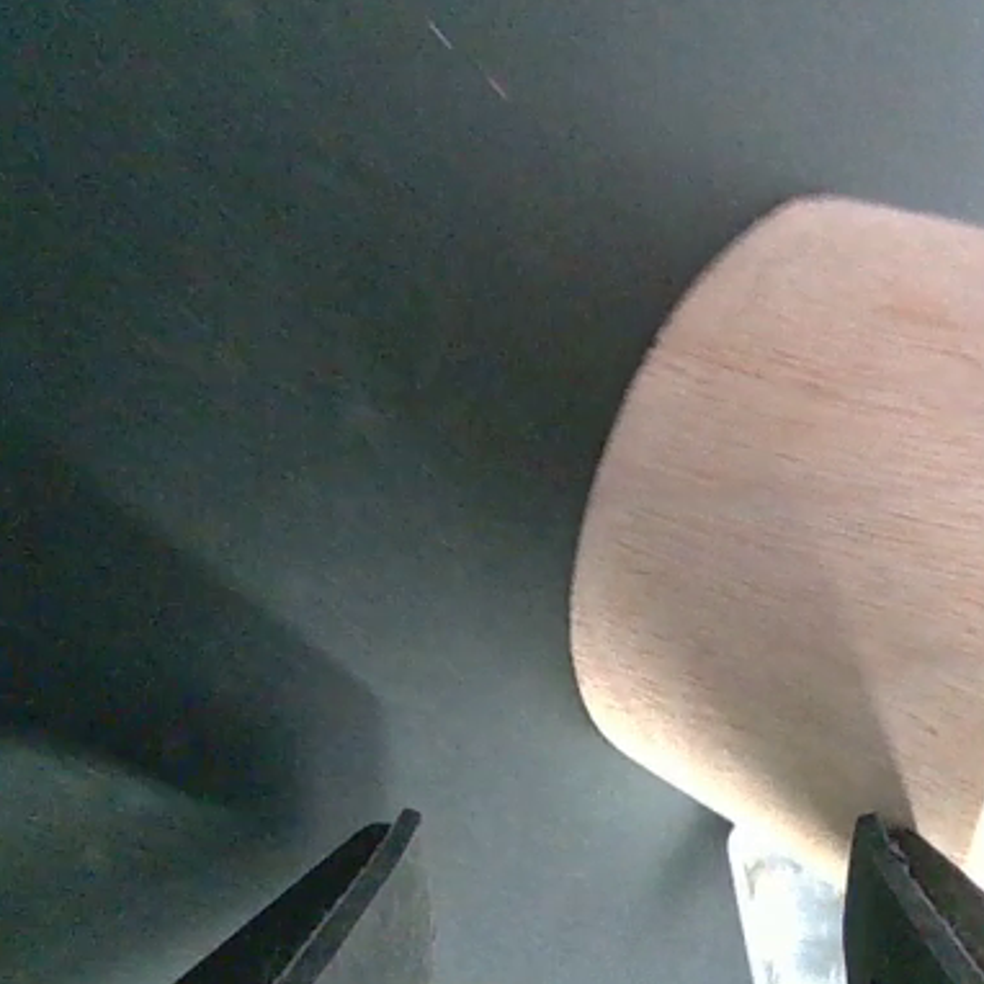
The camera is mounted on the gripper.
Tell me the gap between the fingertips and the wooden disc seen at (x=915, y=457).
4.7 cm
